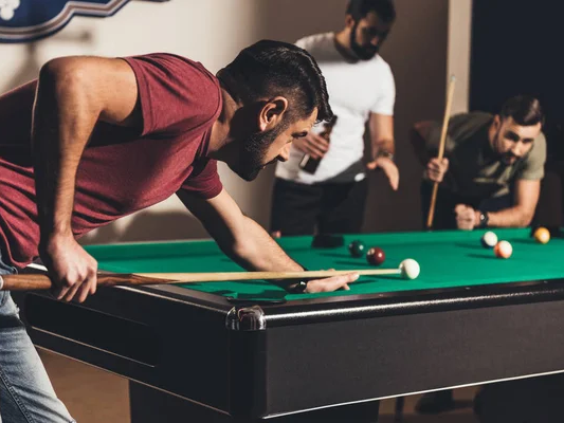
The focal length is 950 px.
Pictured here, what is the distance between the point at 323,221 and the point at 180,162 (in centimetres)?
229

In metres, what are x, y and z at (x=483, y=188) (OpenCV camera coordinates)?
(0.83, -0.09, 3.95)

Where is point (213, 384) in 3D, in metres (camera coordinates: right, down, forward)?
(-0.12, 0.30, 1.66)

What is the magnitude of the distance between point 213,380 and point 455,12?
3913mm

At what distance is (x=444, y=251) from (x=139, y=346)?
1274 millimetres

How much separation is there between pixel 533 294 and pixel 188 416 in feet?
2.69

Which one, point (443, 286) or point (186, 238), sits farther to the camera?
point (186, 238)

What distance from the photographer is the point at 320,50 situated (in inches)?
152

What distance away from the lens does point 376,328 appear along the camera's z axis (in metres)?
1.81

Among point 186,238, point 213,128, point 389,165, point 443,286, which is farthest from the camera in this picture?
point 186,238

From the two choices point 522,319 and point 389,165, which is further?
point 389,165

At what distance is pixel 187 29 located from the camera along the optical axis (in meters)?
4.38

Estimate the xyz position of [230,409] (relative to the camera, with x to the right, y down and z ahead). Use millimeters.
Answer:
(-89, 342, 1638)

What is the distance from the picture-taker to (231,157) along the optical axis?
181cm

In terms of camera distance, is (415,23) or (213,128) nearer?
(213,128)

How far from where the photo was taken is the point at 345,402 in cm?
178

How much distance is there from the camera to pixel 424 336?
189 cm

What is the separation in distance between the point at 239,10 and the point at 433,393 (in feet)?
6.90

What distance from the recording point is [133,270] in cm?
230

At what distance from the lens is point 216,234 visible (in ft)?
6.94

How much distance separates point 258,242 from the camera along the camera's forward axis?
2140mm

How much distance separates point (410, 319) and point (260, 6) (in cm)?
301

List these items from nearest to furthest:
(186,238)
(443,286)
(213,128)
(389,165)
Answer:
(213,128) → (443,286) → (389,165) → (186,238)
